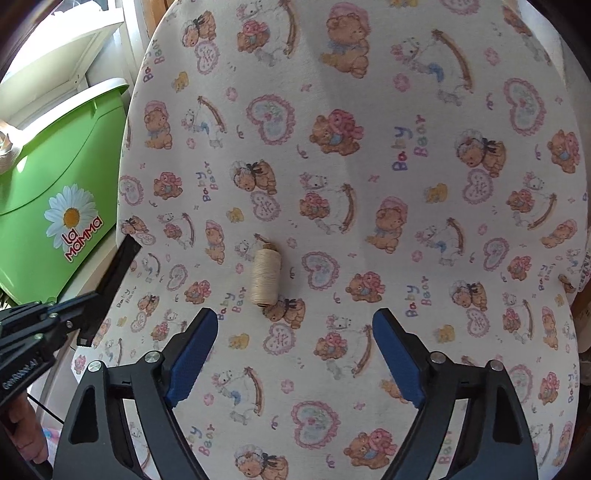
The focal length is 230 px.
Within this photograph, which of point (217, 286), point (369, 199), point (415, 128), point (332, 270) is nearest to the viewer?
point (415, 128)

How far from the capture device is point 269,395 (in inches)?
5.42

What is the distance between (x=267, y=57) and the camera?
101 mm

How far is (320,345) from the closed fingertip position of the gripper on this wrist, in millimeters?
51

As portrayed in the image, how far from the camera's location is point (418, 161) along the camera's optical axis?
0.400 ft

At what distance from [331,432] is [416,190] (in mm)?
172

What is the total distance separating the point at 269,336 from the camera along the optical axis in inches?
6.82

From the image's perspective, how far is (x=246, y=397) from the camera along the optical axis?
138 millimetres

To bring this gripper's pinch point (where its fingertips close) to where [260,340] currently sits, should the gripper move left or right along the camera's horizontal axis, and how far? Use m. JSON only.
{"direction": "left", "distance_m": 0.029}

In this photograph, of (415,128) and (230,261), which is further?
(230,261)

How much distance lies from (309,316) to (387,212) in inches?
4.02

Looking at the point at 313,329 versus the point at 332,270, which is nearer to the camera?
the point at 313,329

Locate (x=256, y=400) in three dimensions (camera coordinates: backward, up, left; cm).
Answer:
(-13.5, -11.0, 2.8)

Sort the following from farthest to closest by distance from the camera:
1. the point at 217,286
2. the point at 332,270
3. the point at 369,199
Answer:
the point at 217,286 → the point at 332,270 → the point at 369,199

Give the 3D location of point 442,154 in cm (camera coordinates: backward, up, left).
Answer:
(-11.2, 6.0, -9.3)

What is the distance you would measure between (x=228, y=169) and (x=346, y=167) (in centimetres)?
9.3

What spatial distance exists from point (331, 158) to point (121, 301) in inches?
11.91

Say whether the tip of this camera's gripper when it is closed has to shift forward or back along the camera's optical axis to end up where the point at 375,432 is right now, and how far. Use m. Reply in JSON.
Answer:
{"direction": "back", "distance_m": 0.025}

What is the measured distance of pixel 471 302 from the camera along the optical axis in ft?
0.491

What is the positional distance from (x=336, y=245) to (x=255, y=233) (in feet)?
0.243

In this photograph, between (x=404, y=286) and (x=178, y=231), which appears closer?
(x=404, y=286)

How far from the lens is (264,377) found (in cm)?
14.8

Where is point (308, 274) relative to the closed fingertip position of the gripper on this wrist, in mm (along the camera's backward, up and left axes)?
(-75, 13, -11)

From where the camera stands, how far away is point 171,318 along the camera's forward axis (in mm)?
202

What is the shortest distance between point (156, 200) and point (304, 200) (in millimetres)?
154

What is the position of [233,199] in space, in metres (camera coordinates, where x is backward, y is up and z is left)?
(-0.188, 0.042, 0.054)

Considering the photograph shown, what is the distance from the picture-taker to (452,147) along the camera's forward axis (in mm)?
106
